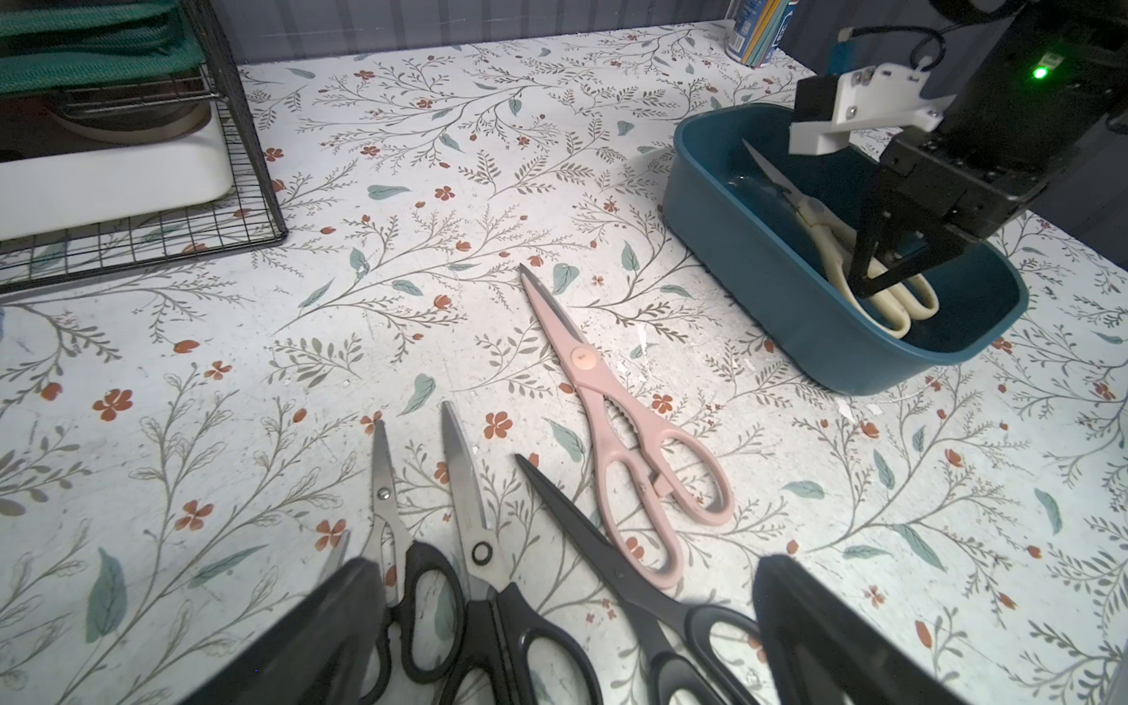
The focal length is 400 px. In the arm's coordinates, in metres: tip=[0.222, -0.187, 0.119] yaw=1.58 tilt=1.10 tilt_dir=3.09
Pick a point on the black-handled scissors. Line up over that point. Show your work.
Black-handled scissors: at (488, 586)
Where the gripper would land: (536, 613)
Offset right in the picture ≈ -0.022 m
Offset up in the picture ≈ 0.010 m
Picture right, in the arm's axes = (cos(yaw), sin(yaw)) = (cos(1.58), sin(1.58)) = (-0.009, 1.000)
Picture up, in the arm's axes = (-sin(yaw), cos(yaw)) = (-1.000, -0.009)
Move = offset right × picture right + offset up × picture up = -0.022 × (-0.009, 1.000) + 0.010 × (-1.000, -0.009) = (-0.010, -0.022) m
Goal = tip + move = (0.222, -0.187) + (-0.010, -0.022) = (0.212, -0.209) m
Length of the move = √((-0.010)² + (-0.022)²) = 0.024 m
Lined up before moving (within 0.02 m)? 0.024 ≥ 0.02, so no
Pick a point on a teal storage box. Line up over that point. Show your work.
Teal storage box: at (732, 244)
Where the gripper would land: (536, 613)
Offset right in the picture ≈ 0.127 m
Offset up in the picture ≈ 0.205 m
Picture right, in the arm's axes = (cos(yaw), sin(yaw)) = (cos(1.58), sin(1.58)) = (-0.009, 1.000)
Picture up, in the arm's axes = (-sin(yaw), cos(yaw)) = (-1.000, -0.009)
Move = offset right × picture right + offset up × picture up = 0.127 × (-0.009, 1.000) + 0.205 × (-1.000, -0.009) = (-0.206, 0.125) m
Goal = tip + move = (0.222, -0.187) + (-0.206, 0.125) = (0.016, -0.062) m
Length of the move = √((-0.206)² + 0.125²) = 0.241 m
Lined up before moving (within 0.02 m)? 0.241 ≥ 0.02, so no
